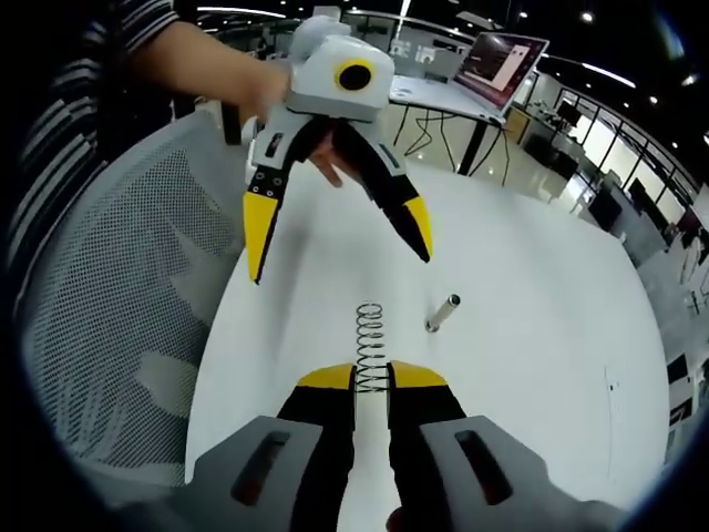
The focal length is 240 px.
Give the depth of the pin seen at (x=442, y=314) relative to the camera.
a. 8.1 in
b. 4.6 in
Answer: a. 8.1 in
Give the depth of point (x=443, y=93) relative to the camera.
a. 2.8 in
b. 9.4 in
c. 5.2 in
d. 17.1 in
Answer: d. 17.1 in
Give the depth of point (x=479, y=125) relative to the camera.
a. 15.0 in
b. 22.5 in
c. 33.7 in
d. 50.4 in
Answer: b. 22.5 in
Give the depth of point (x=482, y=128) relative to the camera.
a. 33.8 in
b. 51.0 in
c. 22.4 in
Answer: c. 22.4 in
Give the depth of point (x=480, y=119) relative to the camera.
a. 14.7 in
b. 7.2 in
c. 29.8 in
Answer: a. 14.7 in
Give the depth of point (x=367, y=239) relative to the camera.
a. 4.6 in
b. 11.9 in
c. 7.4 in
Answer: b. 11.9 in
